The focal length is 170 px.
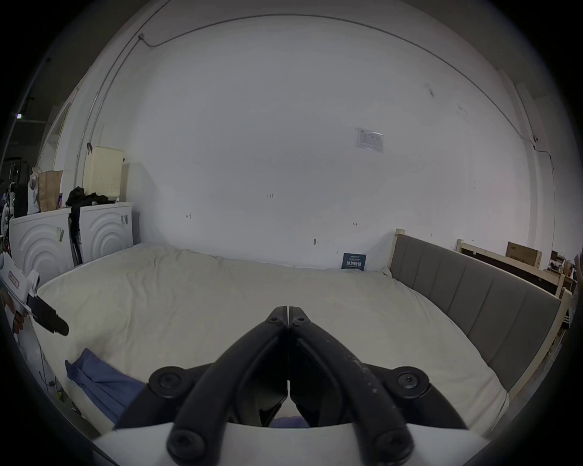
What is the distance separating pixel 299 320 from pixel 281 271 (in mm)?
979

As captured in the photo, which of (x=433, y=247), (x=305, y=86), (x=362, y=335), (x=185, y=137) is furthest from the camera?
(x=185, y=137)

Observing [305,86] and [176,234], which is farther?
[176,234]

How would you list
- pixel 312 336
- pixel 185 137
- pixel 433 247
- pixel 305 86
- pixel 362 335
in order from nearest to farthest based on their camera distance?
1. pixel 312 336
2. pixel 362 335
3. pixel 433 247
4. pixel 305 86
5. pixel 185 137

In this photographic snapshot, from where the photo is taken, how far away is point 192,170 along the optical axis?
114.3cm

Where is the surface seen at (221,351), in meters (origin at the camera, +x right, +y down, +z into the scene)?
(-0.195, 0.330, 0.382)

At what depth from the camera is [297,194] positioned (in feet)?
3.80

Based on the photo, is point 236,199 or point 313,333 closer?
point 313,333

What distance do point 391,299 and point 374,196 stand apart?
0.73m

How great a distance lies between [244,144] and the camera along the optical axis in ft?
3.63

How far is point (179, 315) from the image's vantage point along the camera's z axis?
0.47 metres

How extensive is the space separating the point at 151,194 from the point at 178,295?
1144mm

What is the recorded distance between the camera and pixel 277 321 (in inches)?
3.54

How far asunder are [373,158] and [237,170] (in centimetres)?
99.2

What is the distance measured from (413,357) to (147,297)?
3.231 ft

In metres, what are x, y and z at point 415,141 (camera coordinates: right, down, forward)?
(1.020, -0.760, 1.050)

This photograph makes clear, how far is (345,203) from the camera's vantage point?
1158mm

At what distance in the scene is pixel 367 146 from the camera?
1.08 meters

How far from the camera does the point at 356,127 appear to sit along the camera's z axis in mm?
1064

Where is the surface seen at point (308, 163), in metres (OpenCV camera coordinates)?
(0.120, -0.481, 1.122)

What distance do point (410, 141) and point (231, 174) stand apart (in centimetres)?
143.6

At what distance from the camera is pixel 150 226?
122.5cm

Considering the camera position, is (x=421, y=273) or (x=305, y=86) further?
(x=305, y=86)
